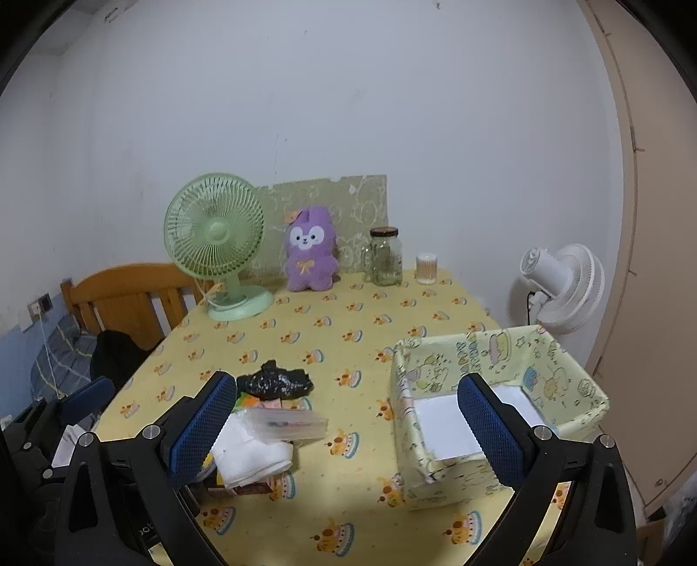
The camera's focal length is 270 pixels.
Assess if the point at (356, 520) is at a larger distance from the camera than the point at (241, 352). No.
Pick the nearer of the point at (506, 447) and the point at (404, 517). point at (506, 447)
What's the camera's distance to the point at (209, 200)? Measure in centimeters. Number only. 43.4
the depth at the point at (371, 278)? Measure in centimeters. Number only. 70.0
Camera-to-point at (285, 323) range? Measure in centimeters. Number only. 53.8
Not the pixel distance, the real one: how far is the point at (209, 200) from the point at (371, 278)? Measure in centimeters. Number only. 43.8
Give the 3D distance separating the point at (356, 520) and the point at (241, 352). Measure in centimeters. Number only. 34.9
